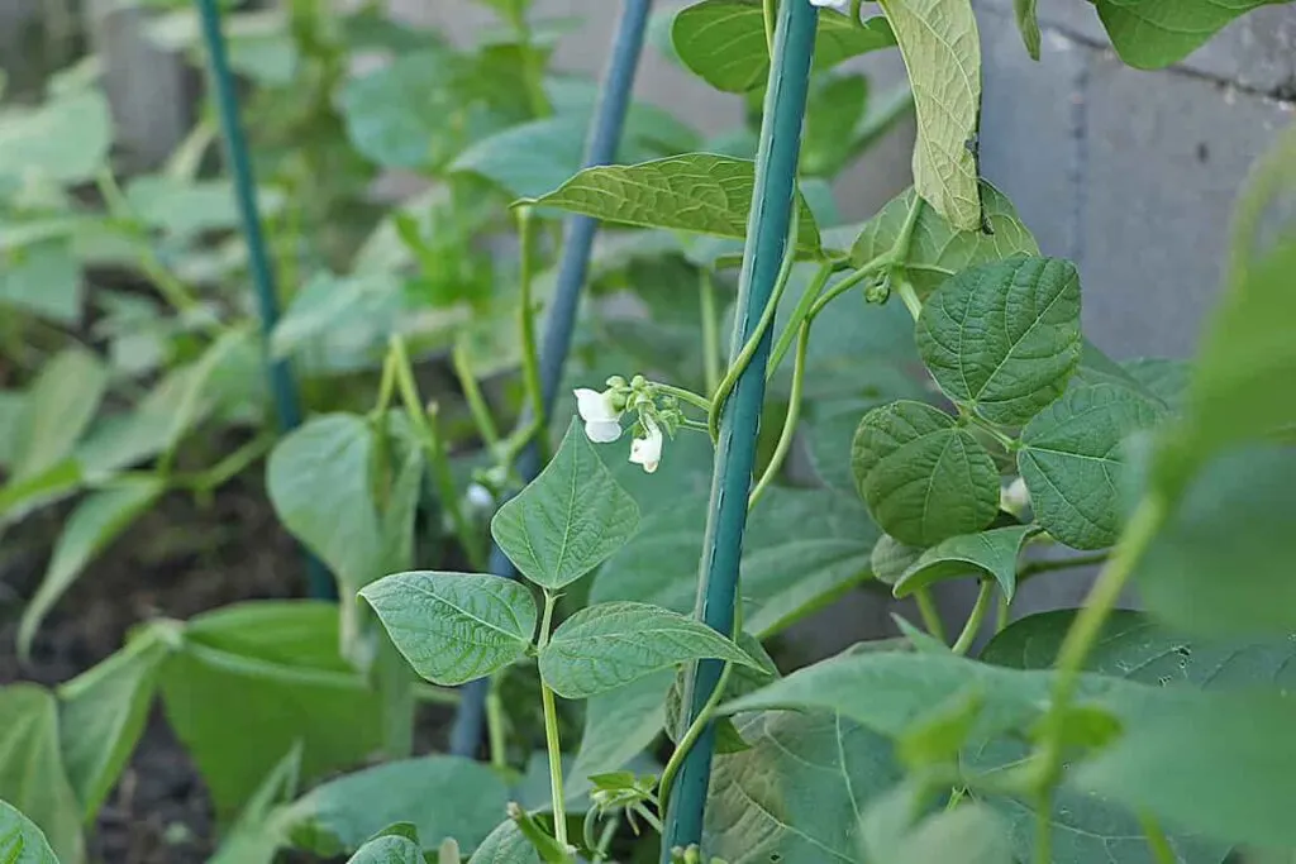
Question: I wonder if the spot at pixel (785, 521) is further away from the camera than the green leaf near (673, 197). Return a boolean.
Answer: true

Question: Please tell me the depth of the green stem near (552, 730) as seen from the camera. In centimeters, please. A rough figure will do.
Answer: Looks like 71 cm.

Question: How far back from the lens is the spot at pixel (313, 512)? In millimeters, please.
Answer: Depth: 1085 mm.

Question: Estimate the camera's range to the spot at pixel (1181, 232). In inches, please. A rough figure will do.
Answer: The depth is 39 in.

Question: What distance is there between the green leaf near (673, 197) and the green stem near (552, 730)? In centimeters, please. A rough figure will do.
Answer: It's about 19 cm.

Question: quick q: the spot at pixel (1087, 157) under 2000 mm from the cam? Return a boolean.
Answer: true

